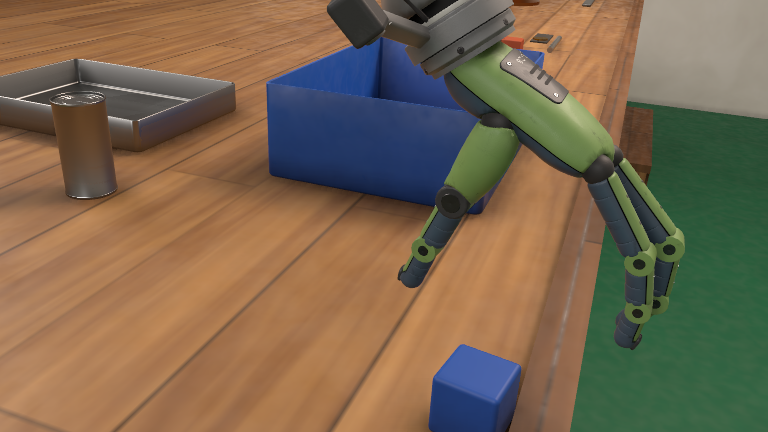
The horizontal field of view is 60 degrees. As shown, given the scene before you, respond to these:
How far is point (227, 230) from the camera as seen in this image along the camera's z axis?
0.76 m

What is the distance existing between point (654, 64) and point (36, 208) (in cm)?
477.8

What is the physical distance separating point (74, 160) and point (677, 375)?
184.1 centimetres

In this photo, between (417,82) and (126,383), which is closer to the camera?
(126,383)

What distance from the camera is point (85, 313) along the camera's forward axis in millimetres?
601

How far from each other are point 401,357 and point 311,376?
79 mm

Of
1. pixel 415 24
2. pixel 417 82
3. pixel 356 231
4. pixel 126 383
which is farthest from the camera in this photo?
pixel 417 82

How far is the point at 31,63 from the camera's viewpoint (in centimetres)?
143.2

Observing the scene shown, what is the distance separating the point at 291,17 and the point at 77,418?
182.8 cm

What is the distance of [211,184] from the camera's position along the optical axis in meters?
0.88

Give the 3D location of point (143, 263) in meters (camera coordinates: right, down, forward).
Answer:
(-0.247, 0.049, 0.686)

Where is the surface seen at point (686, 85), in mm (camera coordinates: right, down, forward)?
(2167, -935, 4784)

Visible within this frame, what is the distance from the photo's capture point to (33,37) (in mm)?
1676

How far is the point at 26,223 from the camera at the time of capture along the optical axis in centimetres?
75.5

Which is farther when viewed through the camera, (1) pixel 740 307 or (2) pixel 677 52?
(2) pixel 677 52

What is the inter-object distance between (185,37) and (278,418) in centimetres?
148.4

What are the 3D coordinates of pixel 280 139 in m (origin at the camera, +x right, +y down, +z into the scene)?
(-0.137, -0.101, 0.883)

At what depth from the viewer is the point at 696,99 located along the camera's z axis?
4796mm

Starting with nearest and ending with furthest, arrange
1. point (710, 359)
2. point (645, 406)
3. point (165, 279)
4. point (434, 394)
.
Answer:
point (434, 394) → point (165, 279) → point (645, 406) → point (710, 359)

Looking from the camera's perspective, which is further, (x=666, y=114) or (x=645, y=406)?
(x=666, y=114)

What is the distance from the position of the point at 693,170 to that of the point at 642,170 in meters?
0.60

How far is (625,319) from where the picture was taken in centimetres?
38.8

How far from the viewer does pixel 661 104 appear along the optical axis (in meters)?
4.89
